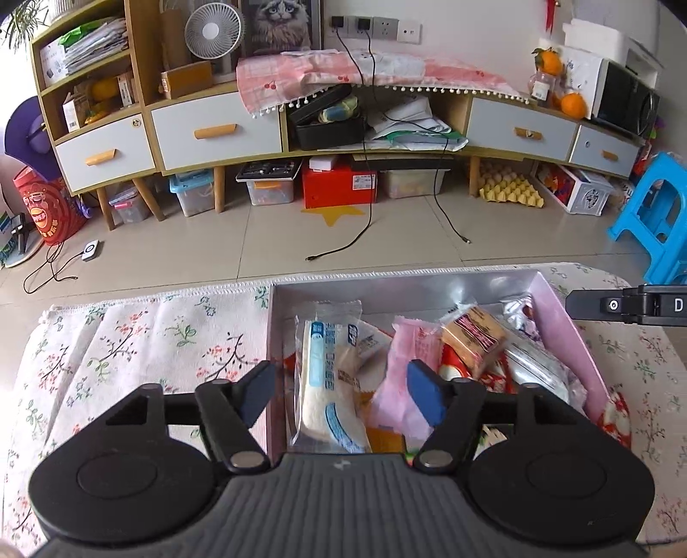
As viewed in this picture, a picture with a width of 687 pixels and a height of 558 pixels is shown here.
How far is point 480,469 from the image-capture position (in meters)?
0.053

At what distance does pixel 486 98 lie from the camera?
0.738 meters

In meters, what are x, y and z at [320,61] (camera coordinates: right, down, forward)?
(-0.056, -0.613, 0.690)

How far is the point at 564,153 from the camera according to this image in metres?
0.874

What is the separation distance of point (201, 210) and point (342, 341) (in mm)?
926

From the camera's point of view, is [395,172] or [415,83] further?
[395,172]

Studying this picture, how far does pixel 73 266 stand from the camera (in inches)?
31.47

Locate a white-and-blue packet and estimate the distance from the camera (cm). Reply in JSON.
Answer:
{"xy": [326, 386], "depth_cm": 18.6}

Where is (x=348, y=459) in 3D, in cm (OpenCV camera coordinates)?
(0.2, 3.5, 6.1)

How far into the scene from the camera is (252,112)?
71.4 cm

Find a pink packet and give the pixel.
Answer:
[402, 369]

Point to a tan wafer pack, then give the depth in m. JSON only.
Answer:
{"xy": [472, 339], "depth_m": 0.205}

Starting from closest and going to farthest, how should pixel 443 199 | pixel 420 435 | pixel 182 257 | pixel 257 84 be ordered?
pixel 420 435
pixel 257 84
pixel 182 257
pixel 443 199

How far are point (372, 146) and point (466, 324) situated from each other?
29.66 inches

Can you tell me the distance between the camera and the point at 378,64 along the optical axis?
0.702 meters

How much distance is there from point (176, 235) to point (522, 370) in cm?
97.5

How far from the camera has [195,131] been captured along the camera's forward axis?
726 mm

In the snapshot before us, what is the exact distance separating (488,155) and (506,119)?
0.454ft

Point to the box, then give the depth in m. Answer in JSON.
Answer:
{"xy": [558, 308], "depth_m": 0.239}

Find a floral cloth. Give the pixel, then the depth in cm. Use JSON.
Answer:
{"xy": [129, 344], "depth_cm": 24.7}

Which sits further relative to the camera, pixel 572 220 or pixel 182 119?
pixel 572 220

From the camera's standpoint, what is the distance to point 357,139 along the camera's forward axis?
0.822 metres
